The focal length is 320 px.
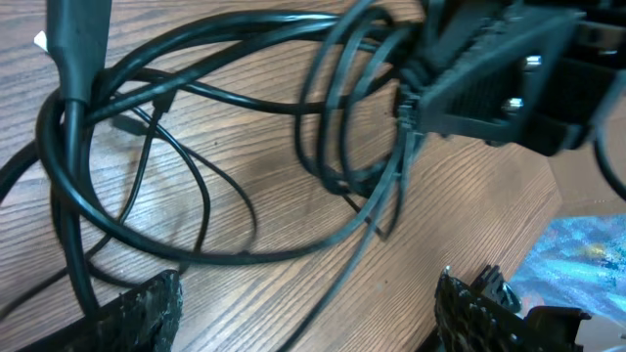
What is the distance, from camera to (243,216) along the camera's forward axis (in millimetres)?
322

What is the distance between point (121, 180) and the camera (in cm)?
26.8

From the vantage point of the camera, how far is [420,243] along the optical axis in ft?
1.521

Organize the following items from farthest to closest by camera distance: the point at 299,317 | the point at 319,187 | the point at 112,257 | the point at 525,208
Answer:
the point at 525,208, the point at 319,187, the point at 299,317, the point at 112,257

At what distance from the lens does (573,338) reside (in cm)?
32.2

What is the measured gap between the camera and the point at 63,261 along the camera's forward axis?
23.7 centimetres

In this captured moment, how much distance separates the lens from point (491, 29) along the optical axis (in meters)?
0.141

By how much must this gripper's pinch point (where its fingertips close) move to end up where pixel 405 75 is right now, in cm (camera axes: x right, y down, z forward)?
(4.1, -7.7, 4.2)

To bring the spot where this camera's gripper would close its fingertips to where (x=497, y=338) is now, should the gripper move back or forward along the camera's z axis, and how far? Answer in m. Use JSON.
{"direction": "back", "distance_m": 0.029}

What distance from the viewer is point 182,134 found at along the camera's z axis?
30.2 centimetres

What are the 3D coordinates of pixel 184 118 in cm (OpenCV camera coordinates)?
(-12.5, -5.5, 30.6)

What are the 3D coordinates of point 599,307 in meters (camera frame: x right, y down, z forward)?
(0.746, 0.344, 0.825)

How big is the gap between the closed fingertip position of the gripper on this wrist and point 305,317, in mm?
273

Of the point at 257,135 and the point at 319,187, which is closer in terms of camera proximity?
the point at 257,135

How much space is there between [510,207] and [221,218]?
57.9 cm

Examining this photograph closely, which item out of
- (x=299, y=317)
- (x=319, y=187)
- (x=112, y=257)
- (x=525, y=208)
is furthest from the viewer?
(x=525, y=208)

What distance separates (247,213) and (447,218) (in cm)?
33.8

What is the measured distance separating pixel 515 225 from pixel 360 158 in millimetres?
419

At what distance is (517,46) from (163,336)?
0.174m

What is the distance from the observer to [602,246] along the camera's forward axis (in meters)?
0.779

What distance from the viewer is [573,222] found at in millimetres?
806

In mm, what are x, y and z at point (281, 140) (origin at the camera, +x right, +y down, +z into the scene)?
(-37, -41, 362)

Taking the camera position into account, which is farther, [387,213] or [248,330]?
[387,213]

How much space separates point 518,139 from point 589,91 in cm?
3.6

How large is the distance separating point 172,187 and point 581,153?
893mm

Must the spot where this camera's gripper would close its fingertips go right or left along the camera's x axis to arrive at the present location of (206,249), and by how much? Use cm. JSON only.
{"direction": "left", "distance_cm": 9.9}

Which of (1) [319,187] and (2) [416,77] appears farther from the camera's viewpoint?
(1) [319,187]
